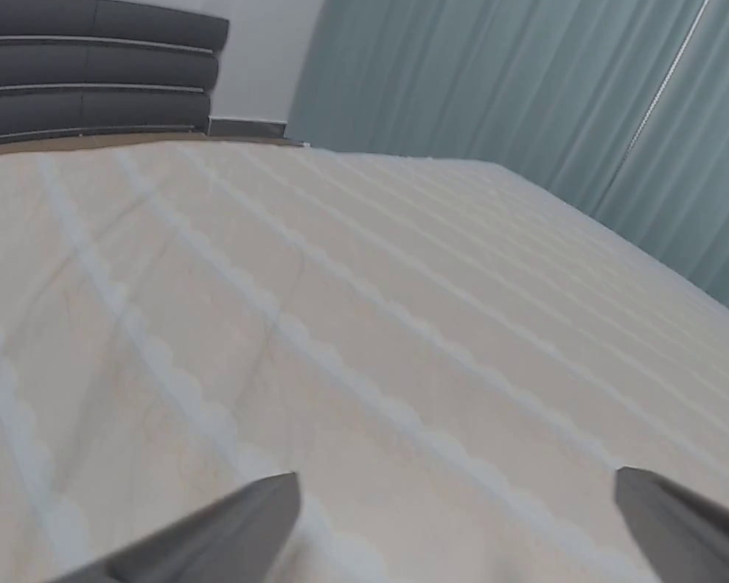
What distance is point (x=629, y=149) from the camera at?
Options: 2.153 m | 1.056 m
1.056 m
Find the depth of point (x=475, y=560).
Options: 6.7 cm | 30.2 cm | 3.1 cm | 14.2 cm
14.2 cm
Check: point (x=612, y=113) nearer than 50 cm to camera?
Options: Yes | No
No
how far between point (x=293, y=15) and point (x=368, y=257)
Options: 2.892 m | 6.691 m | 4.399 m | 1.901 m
1.901 m
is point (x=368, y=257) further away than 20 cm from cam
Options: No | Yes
Yes
